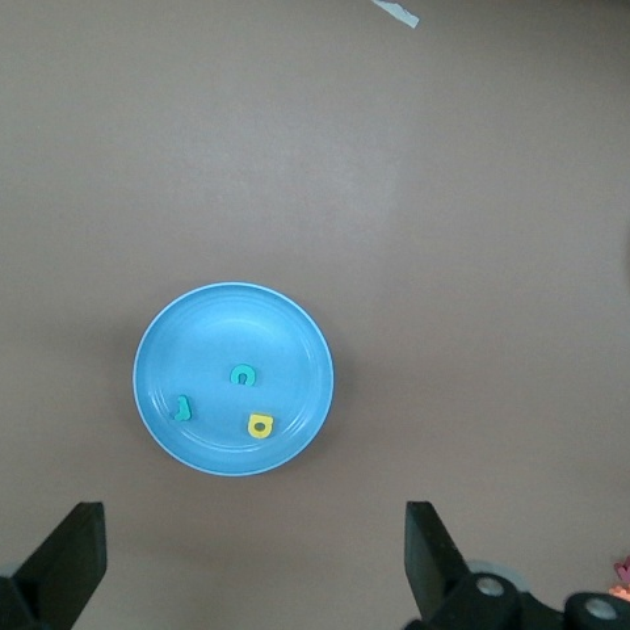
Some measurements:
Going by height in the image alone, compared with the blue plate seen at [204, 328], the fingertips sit lower.
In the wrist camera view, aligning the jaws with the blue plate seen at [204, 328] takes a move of 7.7 centimeters left and 2.3 centimeters up.
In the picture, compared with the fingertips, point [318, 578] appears lower.
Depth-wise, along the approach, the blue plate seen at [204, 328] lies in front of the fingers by 35.8 centimeters.
